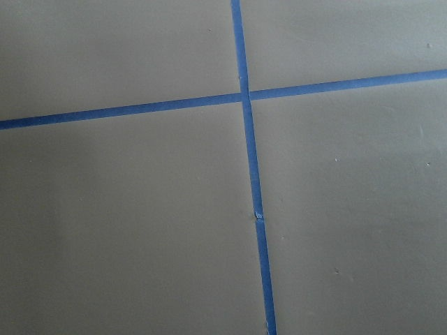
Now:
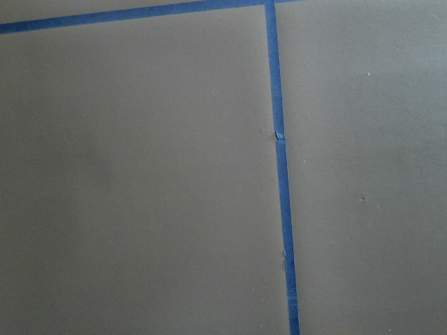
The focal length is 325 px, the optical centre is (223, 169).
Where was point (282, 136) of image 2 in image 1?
[261, 216]
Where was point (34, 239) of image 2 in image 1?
[33, 315]
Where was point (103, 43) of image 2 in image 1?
[99, 136]
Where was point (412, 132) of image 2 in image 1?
[378, 210]
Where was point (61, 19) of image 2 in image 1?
[62, 116]
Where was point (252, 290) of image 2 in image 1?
out of view
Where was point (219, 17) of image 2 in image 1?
[202, 112]
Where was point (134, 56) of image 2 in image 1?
[127, 147]
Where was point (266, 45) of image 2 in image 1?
[244, 136]
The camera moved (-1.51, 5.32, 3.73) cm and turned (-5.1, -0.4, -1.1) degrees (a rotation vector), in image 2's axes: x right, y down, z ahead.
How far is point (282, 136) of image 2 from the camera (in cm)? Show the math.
Match in image 1: (261, 216)
Lens distortion: small
Without the rotation = (261, 216) rotated by (5.1, 0.4, 1.1) degrees = (262, 188)
Disparity in y = 188 - 136 = 52 px
Pixels from centre = 188 - 169 = 19 px
Depth = (focal length * move down - pixels from centre * move ahead) / disparity = (325 * 5.32 - 19 * 3.73) / 52 = (1729 - 70.87) / 52 = 1658.13 / 52 = 31.9 cm
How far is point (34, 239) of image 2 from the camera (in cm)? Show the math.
Match in image 1: (33, 315)
Lens distortion: small
Without the rotation = (33, 315) rotated by (5.1, 0.4, 1.1) degrees = (40, 278)
Disparity in y = 278 - 239 = 39 px
Pixels from centre = 278 - 169 = 109 px
Depth = (focal length * move down - pixels from centre * move ahead) / disparity = (325 * 5.32 - 109 * 3.73) / 39 = (1729 - 406.57) / 39 = 1322.43 / 39 = 33.9 cm
